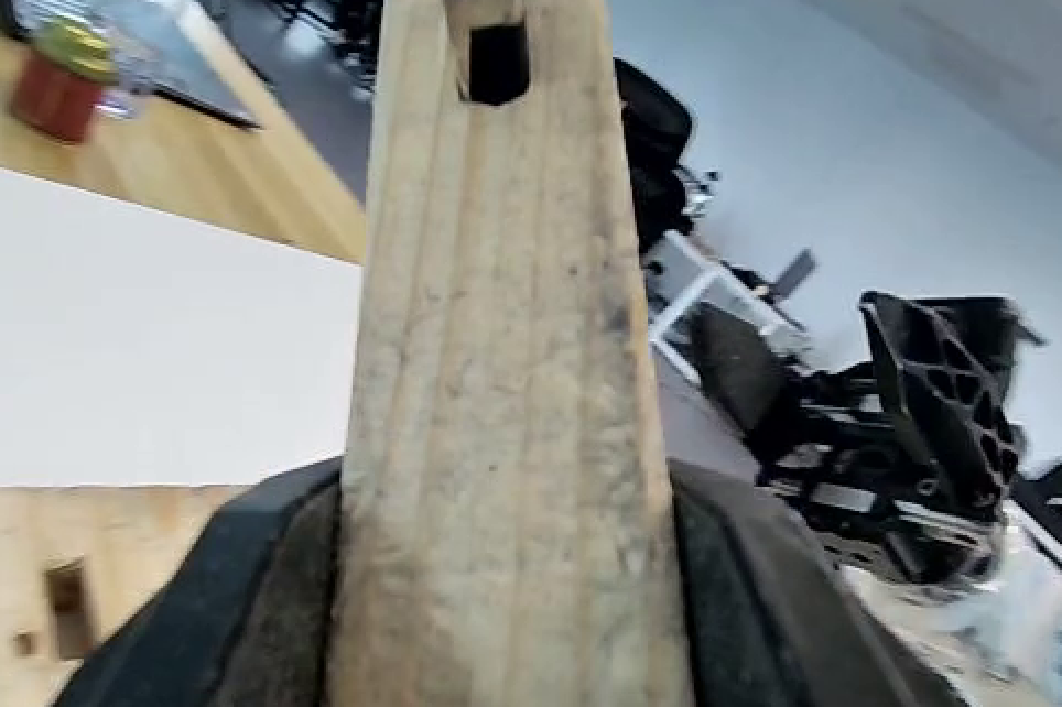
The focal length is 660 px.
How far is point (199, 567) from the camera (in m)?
0.07
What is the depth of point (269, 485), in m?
0.08
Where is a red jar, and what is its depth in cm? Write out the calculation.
Location: (67, 73)
Opposite edges: (38, 128), (89, 26)
Span in the image = √((89 - 38)² + (128 - 26)²) = 114 px
Physical span ≈ 8.0 cm
Depth = focal length · physical span / span in the image = 660 · 8.0 / 114 = 46.3 cm
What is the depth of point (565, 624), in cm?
7.4
